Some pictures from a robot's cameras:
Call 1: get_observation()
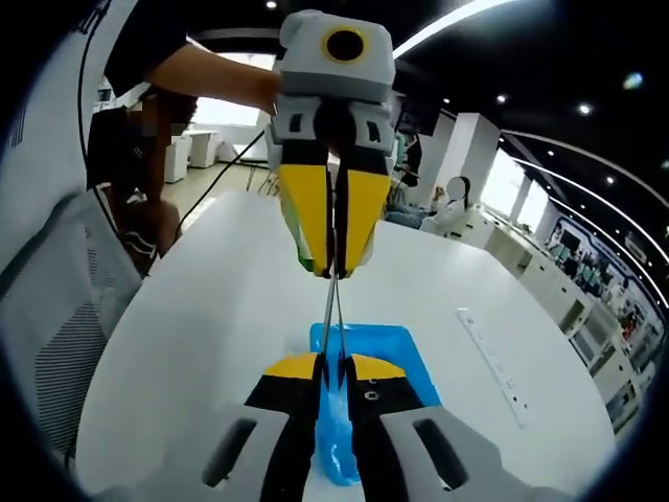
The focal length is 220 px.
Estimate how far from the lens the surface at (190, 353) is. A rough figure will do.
190 mm
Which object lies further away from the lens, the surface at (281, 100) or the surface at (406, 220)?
the surface at (406, 220)
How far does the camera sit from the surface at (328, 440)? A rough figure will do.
136 mm
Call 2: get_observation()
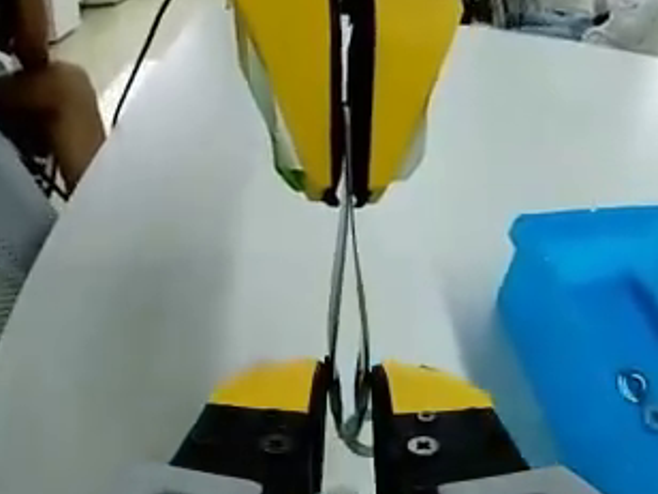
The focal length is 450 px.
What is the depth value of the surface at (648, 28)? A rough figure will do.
1480 mm
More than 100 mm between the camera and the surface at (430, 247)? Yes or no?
yes
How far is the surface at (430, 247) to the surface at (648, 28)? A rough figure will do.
2061 mm
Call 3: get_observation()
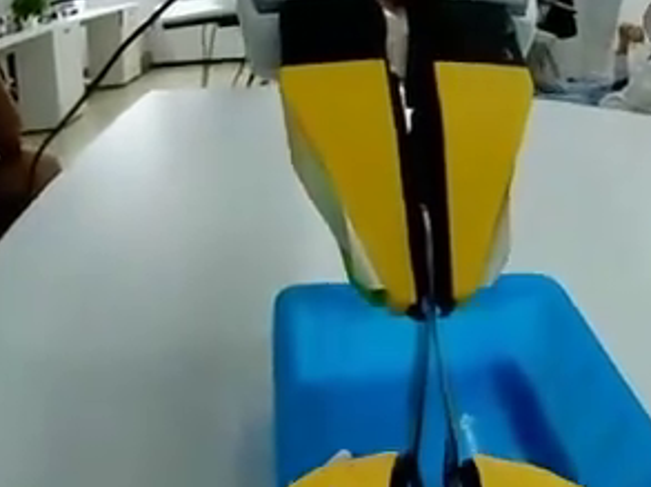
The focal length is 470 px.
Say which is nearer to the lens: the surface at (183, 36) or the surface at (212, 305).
the surface at (212, 305)
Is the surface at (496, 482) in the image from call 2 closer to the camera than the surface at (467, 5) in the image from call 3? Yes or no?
yes
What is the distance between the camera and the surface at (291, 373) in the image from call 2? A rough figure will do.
104 mm
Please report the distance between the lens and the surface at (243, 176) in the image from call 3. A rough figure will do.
405 mm
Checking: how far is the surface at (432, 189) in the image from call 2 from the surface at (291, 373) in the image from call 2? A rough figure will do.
225 mm
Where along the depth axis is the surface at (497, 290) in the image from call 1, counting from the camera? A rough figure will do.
575 mm
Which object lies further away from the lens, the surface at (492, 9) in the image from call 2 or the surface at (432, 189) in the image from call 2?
the surface at (492, 9) in the image from call 2
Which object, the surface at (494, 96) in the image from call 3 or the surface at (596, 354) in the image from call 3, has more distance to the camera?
the surface at (596, 354) in the image from call 3
